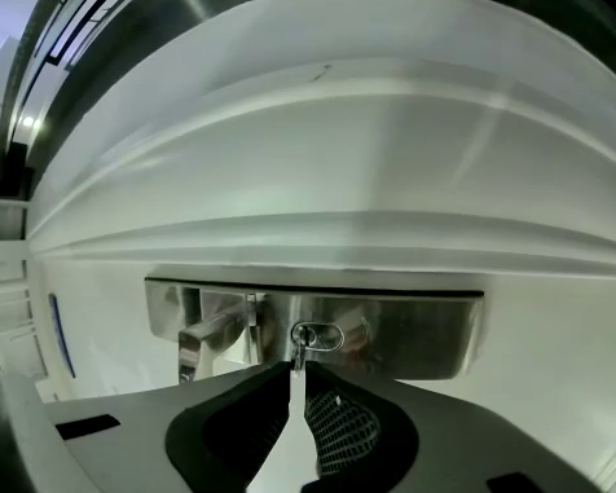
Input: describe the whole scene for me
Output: A wide, distorted close-up of a pale panelled door with a shiny metal plate carrying a lever handle and a keyhole. Dark gripper parts are at the bottom, with a thin light-coloured piece reaching up to the keyhole. Part of the room shows along the left edge.
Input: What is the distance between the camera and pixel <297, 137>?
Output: That's 114 millimeters.
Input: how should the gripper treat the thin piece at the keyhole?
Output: Keep it aligned, don't force it.
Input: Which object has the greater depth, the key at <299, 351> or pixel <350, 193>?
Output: Looks like the key at <299, 351>.
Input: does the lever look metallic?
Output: Yes, it has a shiny metal finish.
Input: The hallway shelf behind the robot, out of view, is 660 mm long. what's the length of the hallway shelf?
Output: The hallway shelf is 660 mm long.
